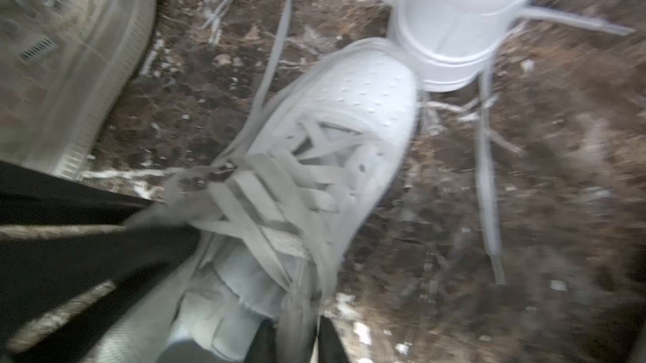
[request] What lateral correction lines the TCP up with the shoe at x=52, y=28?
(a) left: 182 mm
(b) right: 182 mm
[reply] (a)
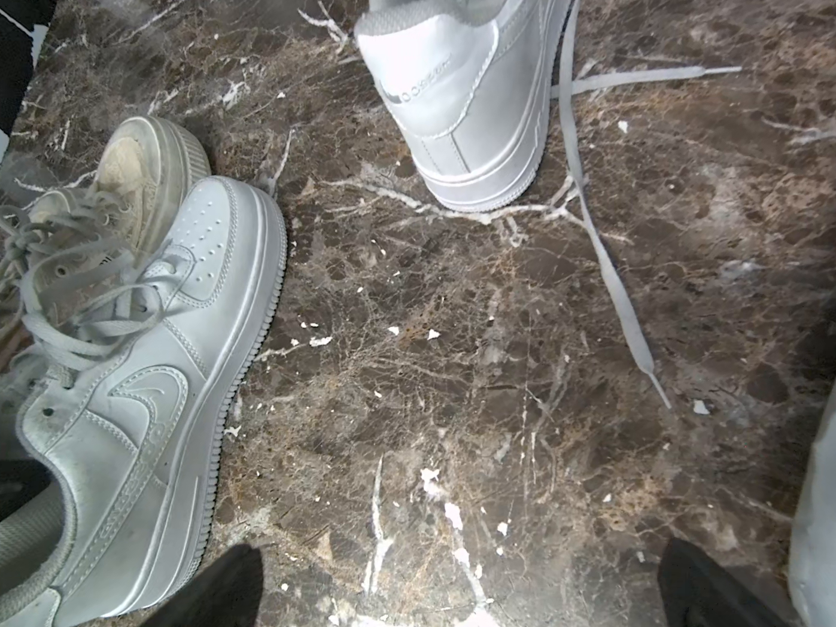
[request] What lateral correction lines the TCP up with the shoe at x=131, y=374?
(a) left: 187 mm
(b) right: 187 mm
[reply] (a)
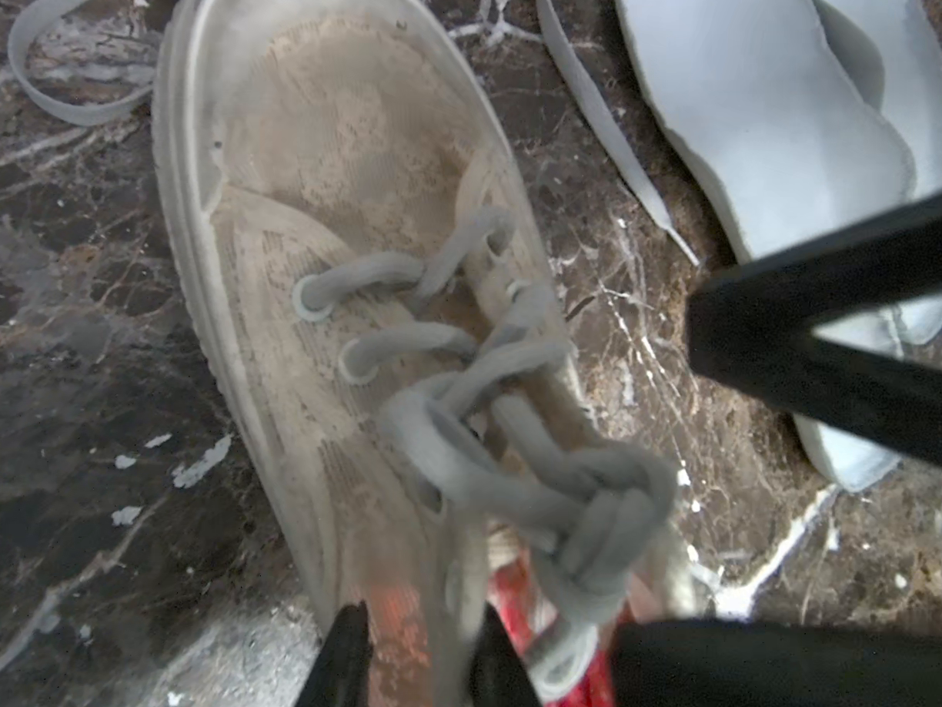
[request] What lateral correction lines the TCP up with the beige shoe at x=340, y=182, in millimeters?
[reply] left: 17 mm
